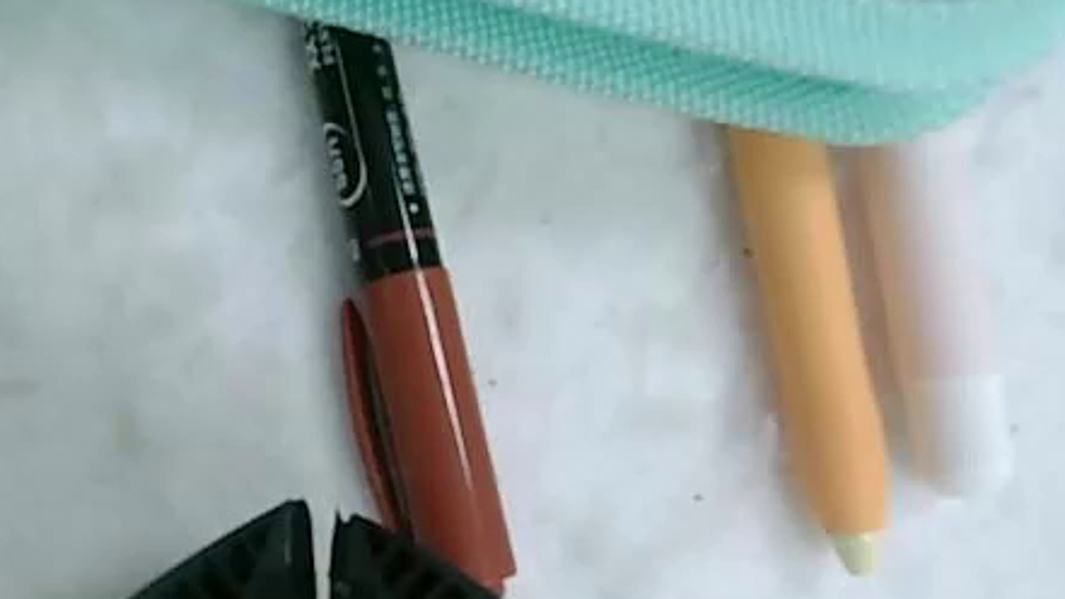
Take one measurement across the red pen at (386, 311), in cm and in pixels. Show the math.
Physical size ≈ 1.7 cm
Edge pixels: (341, 322), (451, 297)
Size in pixels = √((451 - 341)² + (322 - 297)²) = 113 px
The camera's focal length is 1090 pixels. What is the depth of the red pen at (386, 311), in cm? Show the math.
Depth = focal length × physical size / size in pixels = 1090 × 1.7 / 113 = 16.4 cm
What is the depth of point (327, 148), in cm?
16.3
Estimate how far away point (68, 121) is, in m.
0.16
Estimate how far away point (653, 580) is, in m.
0.18
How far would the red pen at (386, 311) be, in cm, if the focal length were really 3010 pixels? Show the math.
Depth = focal length × physical size / size in pixels = 3010 × 1.7 / 113 = 45.3 cm
